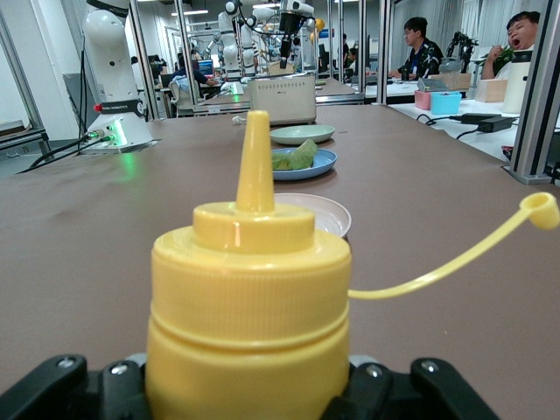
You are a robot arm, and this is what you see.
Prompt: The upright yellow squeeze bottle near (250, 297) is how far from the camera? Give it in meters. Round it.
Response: 0.08

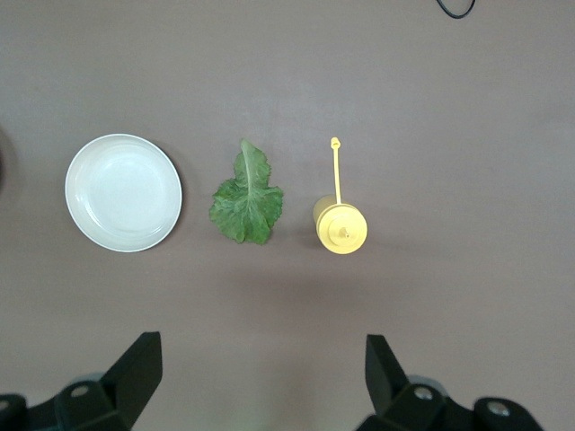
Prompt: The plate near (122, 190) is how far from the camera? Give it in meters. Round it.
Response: 0.60

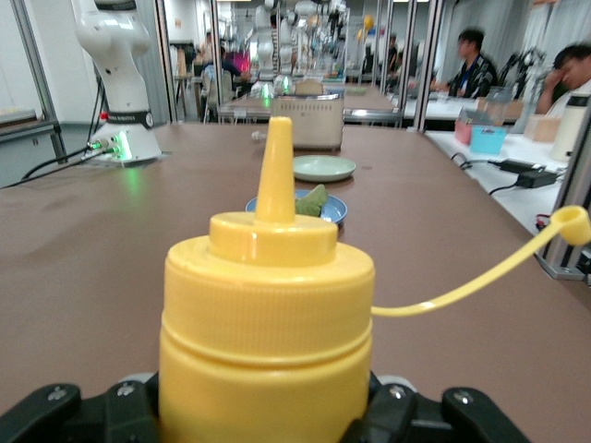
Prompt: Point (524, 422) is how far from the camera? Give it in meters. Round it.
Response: 0.31

